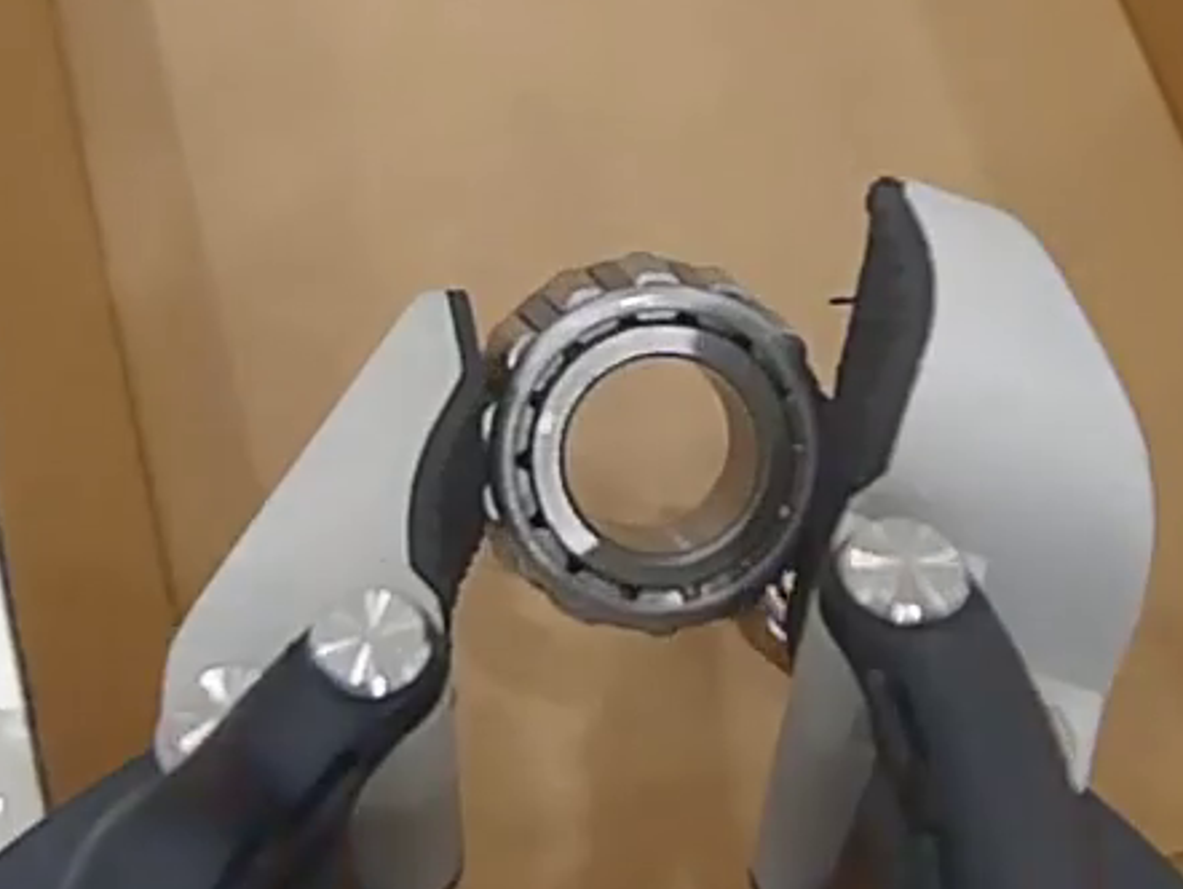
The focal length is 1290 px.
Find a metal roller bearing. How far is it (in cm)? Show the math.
Pixel: (595, 322)
Edge pixels: (654, 258), (654, 630)
Apparent size = 630 - 258 = 372 px
Actual size ~ 3.6 cm
Distance = focal length * actual size / apparent size = 1290 * 3.6 / 372 = 12.5 cm
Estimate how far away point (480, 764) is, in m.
0.208
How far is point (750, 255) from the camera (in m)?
0.233
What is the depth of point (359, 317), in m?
0.228
